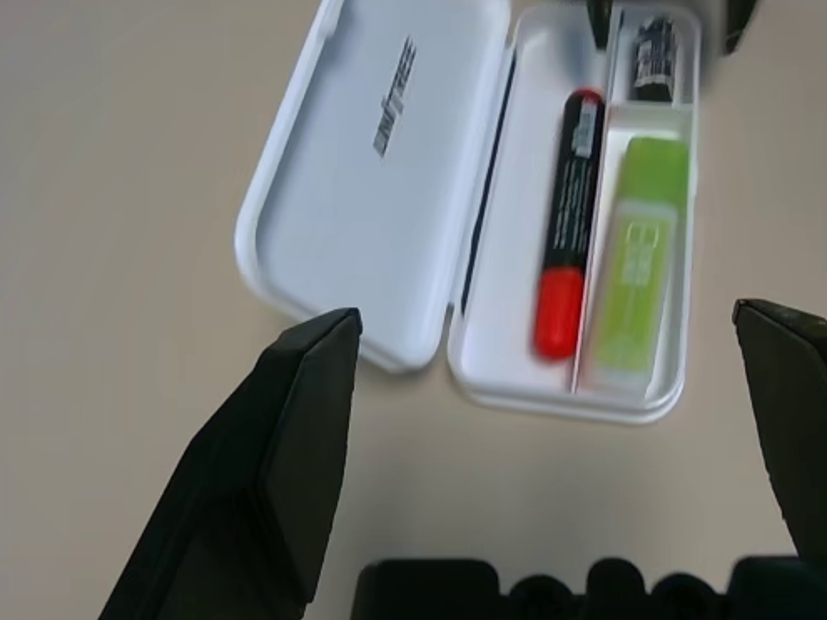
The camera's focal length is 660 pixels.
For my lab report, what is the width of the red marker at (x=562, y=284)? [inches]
~0.6in.
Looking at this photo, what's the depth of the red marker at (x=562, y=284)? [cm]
~25.1cm.
